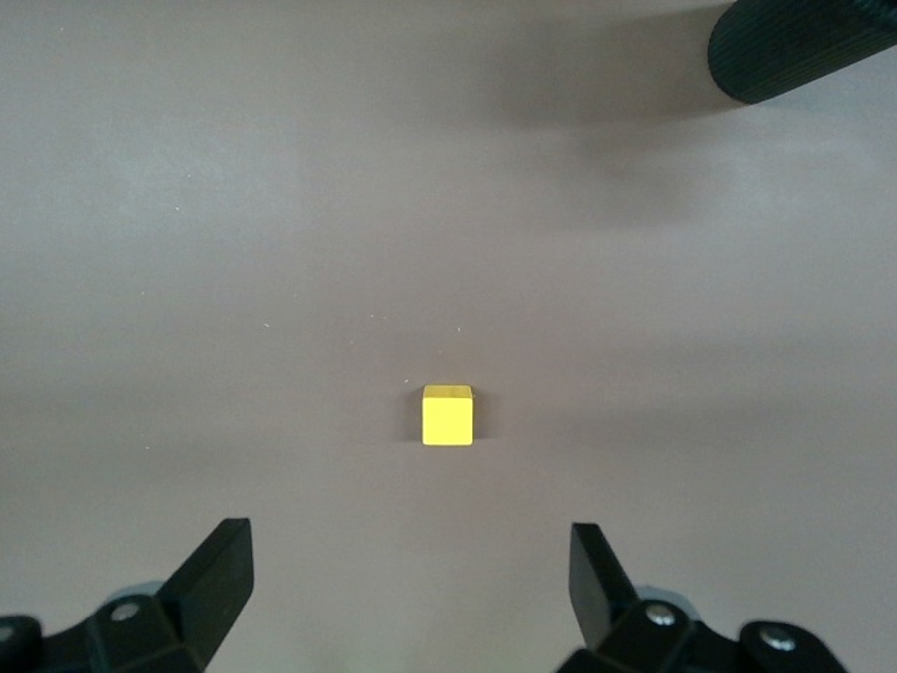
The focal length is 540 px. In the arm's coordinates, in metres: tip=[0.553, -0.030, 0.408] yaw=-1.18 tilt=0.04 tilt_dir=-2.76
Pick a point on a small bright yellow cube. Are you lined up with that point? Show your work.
Small bright yellow cube: at (446, 403)
Where the gripper would land: (437, 335)
Error right in the image ≈ 0.008 m
Error up in the image ≈ -0.061 m
Image right, in the arm's axes = (cos(yaw), sin(yaw)) = (cos(-1.18), sin(-1.18)) = (0.381, -0.925)
Image up, in the arm's axes = (-sin(yaw), cos(yaw)) = (0.925, 0.381)
Move = error right * image right + error up * image up = 0.008 * (0.381, -0.925) + (-0.061) * (0.925, 0.381) = (-0.053, -0.031) m
Goal = tip + move = (0.553, -0.030) + (-0.053, -0.031) = (0.500, -0.061) m
Length of the move = sqrt((-0.053)^2 + (-0.031)^2) = 0.061 m
Lined up (within 0.02 m)? 0.061 >= 0.02, so no
